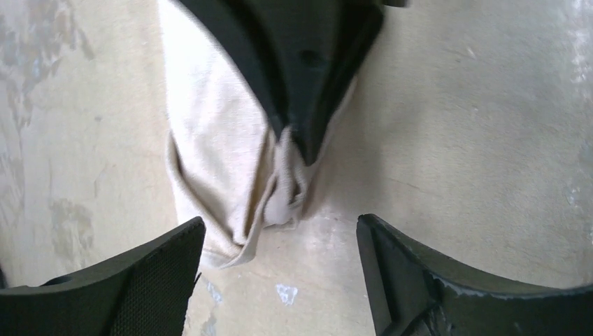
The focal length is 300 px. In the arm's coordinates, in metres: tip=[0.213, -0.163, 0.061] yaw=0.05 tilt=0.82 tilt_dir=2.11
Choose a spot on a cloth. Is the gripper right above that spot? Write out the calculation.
Cloth: at (240, 174)
Where the gripper would land: (323, 201)
Offset right in the image ≈ -0.051 m
Offset up in the image ≈ 0.016 m
Image right, in the arm's axes = (cos(yaw), sin(yaw)) = (cos(0.05), sin(0.05)) = (0.999, 0.050)
Image up, in the arm's axes = (-sin(yaw), cos(yaw)) = (-0.050, 0.999)
Move = offset right * image right + offset up * image up = -0.051 * (0.999, 0.050) + 0.016 * (-0.050, 0.999) = (-0.052, 0.013) m
New position = tip + move = (0.213, -0.163) + (-0.052, 0.013) = (0.161, -0.150) m
Distance to move = sqrt((-0.052)^2 + 0.013^2) = 0.054 m
Lined up (within 0.02 m)? 0.054 >= 0.02, so no
